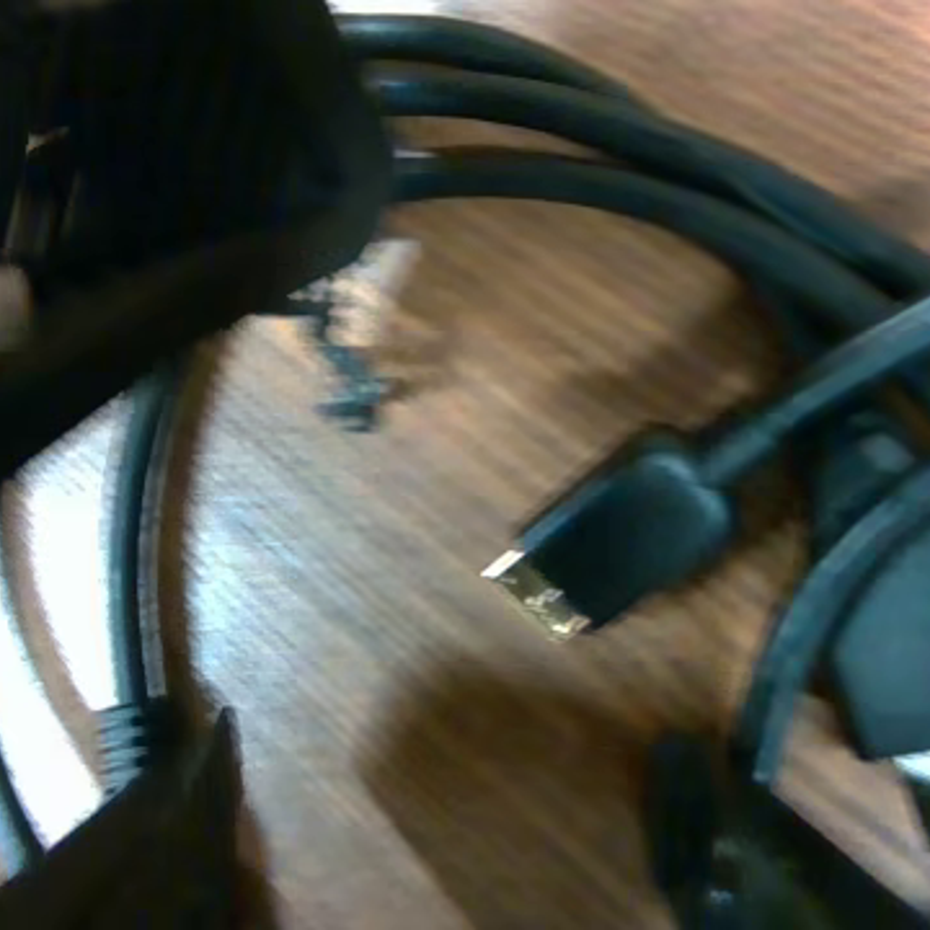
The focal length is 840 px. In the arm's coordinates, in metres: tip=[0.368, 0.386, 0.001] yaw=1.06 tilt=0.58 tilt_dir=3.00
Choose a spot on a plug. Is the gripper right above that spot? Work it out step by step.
Plug: pixel (636, 530)
Where the gripper would land: (472, 750)
Error right in the image ≈ 0.020 m
Error up in the image ≈ 0.027 m
Image right, in the arm's axes = (cos(yaw), sin(yaw)) = (cos(1.06), sin(1.06)) = (0.489, 0.872)
Image up, in the arm's axes = (-sin(yaw), cos(yaw)) = (-0.872, 0.489)
Move = error right * image right + error up * image up = 0.020 * (0.489, 0.872) + 0.027 * (-0.872, 0.489) = (-0.014, 0.031) m
Goal = tip + move = (0.368, 0.386) + (-0.014, 0.031) = (0.354, 0.417) m
Length of the move = sqrt((-0.014)^2 + 0.031^2) = 0.034 m
Lined up (within 0.02 m)? 0.034 >= 0.02, so no
